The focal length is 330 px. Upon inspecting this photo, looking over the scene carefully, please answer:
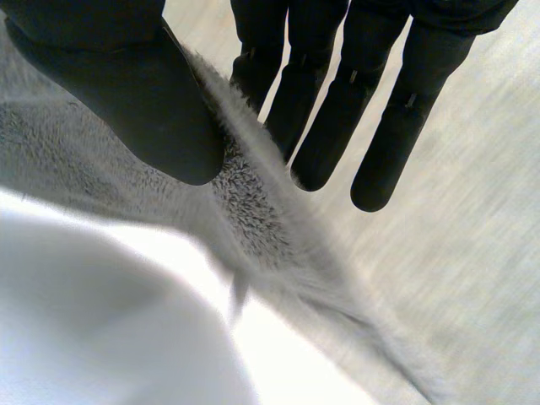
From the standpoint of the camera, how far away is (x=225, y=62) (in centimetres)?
63.9

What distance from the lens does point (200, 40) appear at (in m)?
0.653

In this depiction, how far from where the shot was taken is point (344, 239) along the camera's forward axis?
0.541 metres

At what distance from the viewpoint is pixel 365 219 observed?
535 millimetres

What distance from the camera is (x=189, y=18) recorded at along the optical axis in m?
0.660
